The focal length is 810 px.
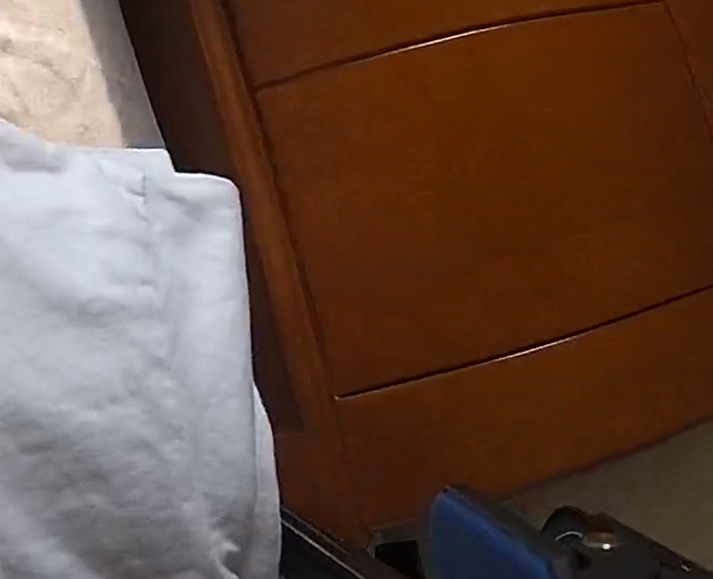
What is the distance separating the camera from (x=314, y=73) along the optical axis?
2.076 ft

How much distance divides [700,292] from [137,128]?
1.578ft

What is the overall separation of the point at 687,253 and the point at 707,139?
0.10 meters

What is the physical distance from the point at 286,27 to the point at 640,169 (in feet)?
1.04

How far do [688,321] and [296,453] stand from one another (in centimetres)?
34.9

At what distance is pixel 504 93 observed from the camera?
25.21 inches

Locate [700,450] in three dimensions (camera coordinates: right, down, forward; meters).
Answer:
(0.364, 0.160, 0.779)

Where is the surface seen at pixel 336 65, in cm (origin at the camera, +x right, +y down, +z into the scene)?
(-1.2, -17.8, 63.3)

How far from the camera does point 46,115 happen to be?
16.24 inches

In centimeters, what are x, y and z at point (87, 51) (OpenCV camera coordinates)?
(-17.0, -15.7, 49.2)

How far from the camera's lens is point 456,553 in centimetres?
12.8

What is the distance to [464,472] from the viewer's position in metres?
0.63

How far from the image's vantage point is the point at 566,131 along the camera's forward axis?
2.119ft

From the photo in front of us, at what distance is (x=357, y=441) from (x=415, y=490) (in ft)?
0.20

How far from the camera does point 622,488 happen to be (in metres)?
0.78

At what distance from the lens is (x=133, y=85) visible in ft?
1.90

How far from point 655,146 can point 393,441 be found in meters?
0.33

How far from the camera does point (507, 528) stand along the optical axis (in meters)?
0.12
